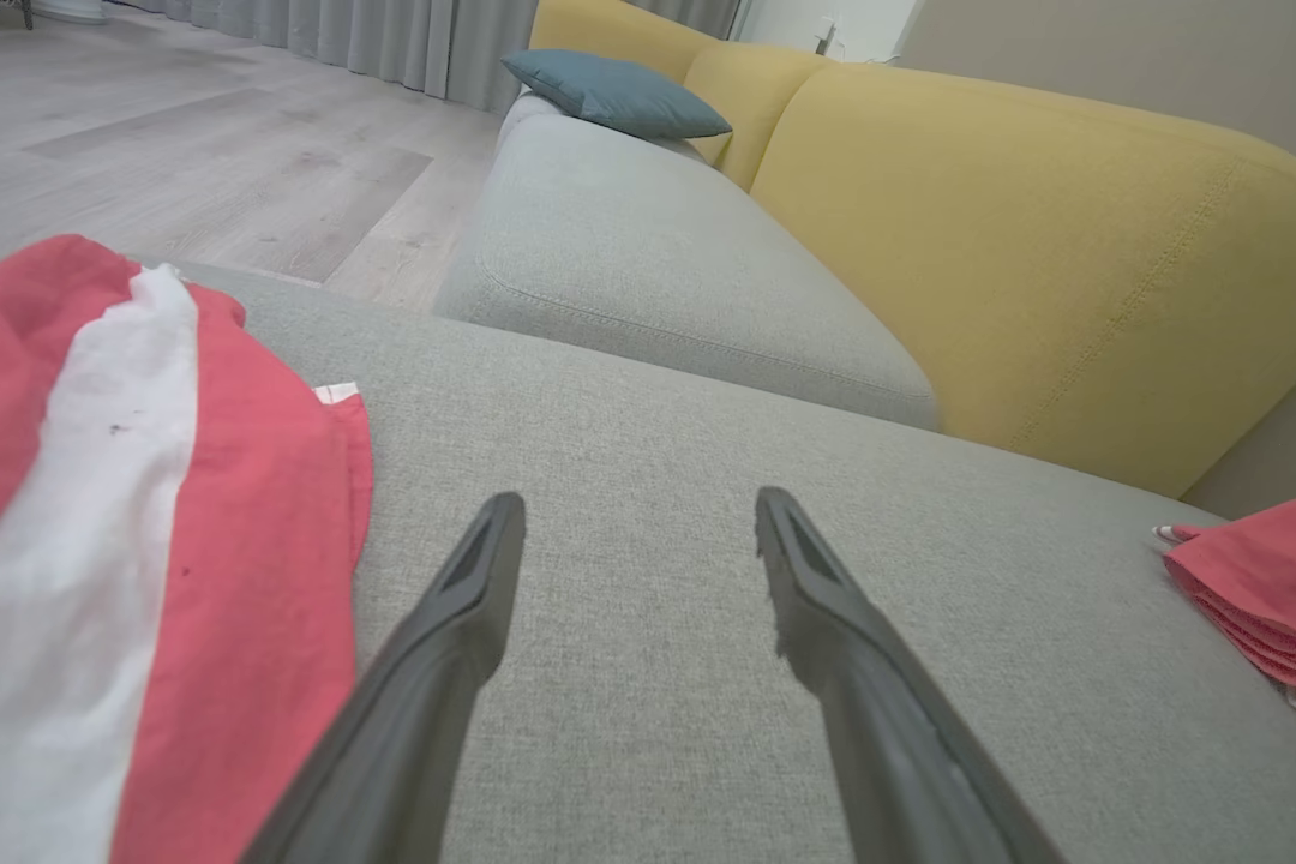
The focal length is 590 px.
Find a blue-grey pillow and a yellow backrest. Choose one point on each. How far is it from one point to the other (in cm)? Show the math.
Blue-grey pillow: at (606, 91), depth ~ 142.3 cm
Yellow backrest: at (1102, 256), depth ~ 56.3 cm
Gap in the image plane ~ 87.8 cm
Depth gap = 142.3 - 56.3 = 86.0 cm
Straight-line distance = sqrt(gap in the image plane**2 + depth gap**2) = sqrt(87.8**2 + 86.0**2) = 122.9 cm
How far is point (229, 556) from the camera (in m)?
0.146
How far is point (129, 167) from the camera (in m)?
1.248
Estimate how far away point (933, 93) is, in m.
0.907
